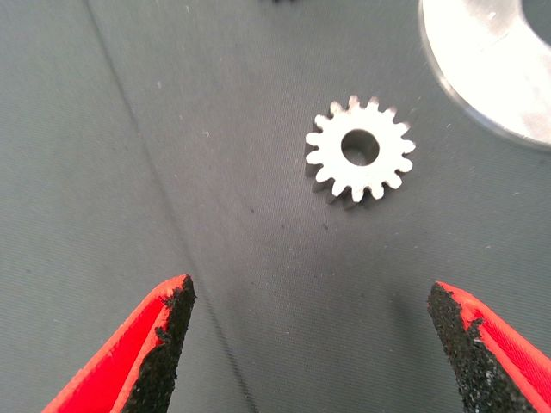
What's the distance to point (77,326) from the camera position? Round it. Answer: 15 cm
Looking at this photo, what's the depth of point (347,108)? Round it. Answer: 14 cm
Point (332,237) and point (280,360): distance? Round it. Answer: 6 cm
Tell me the distance from the viewpoint to point (180,89). Round it. Answer: 16 cm
depth of point (403,116)
Round it. Answer: 16 cm
